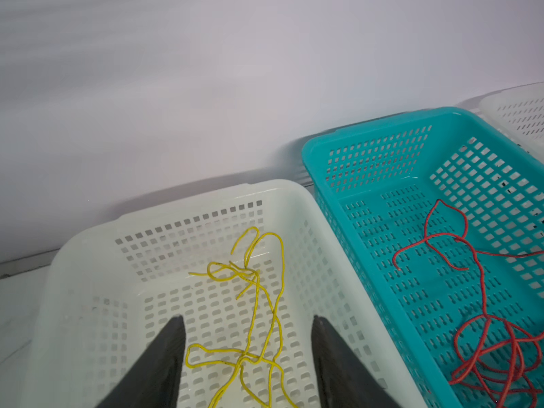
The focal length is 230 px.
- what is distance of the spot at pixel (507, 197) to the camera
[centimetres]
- It's roughly 32.1cm from the lens.
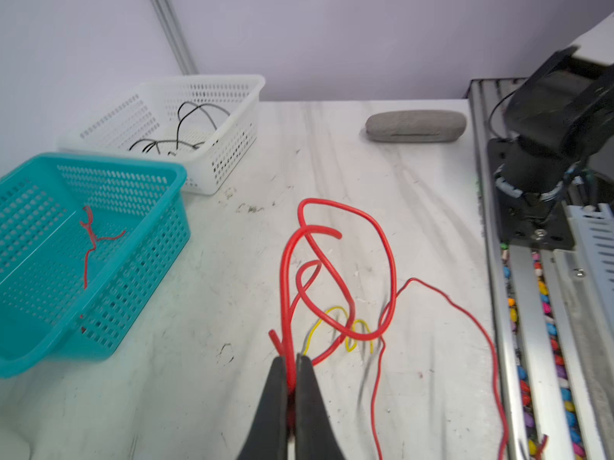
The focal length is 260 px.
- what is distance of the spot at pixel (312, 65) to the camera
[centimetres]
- It's roughly 63.9cm from the lens.
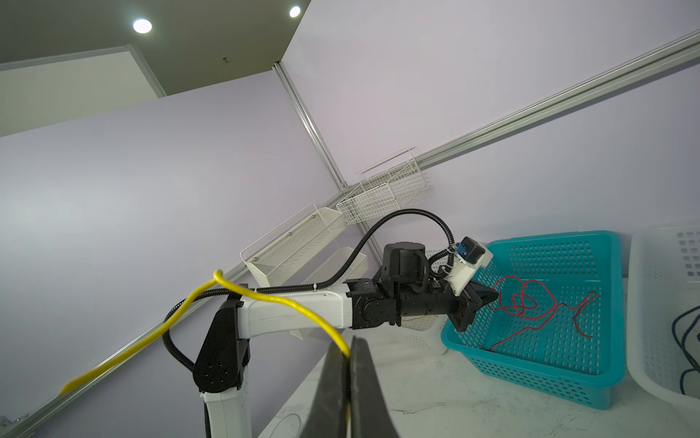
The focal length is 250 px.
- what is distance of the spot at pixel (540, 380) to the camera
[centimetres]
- It's roughly 40.4cm from the lens.
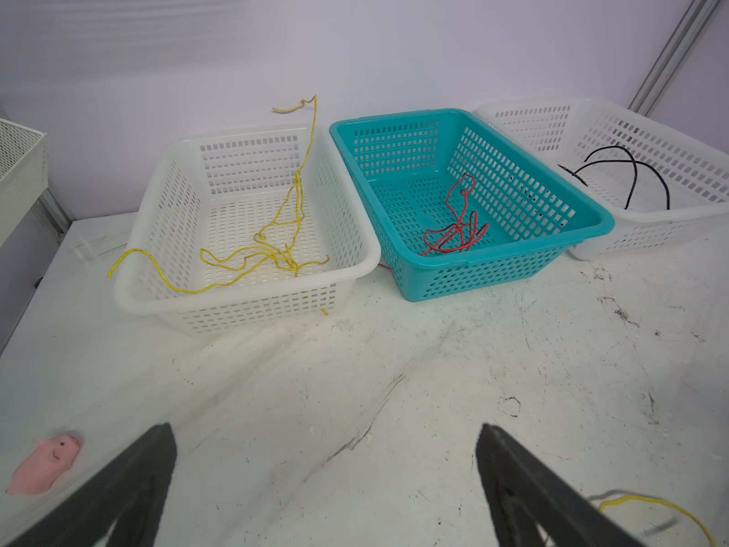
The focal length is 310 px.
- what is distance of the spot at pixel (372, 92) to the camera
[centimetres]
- It's roughly 54.4cm from the lens.
